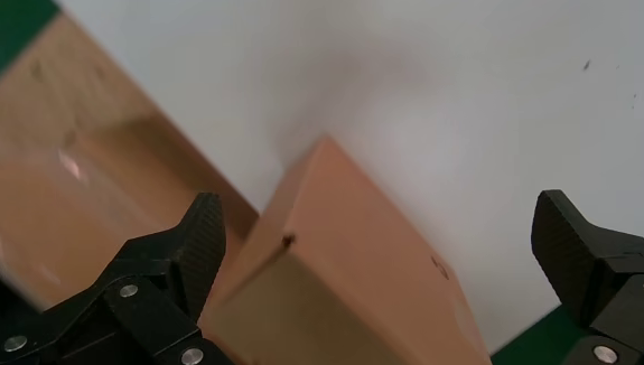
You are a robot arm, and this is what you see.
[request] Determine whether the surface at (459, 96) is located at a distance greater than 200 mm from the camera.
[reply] yes
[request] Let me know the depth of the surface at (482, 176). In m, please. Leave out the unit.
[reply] 0.436
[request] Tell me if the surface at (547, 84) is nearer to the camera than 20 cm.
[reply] no
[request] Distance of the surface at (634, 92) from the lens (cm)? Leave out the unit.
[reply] 39.7
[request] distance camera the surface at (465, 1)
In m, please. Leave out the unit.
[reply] 0.387
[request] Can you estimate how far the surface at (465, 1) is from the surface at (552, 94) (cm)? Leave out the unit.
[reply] 11.0
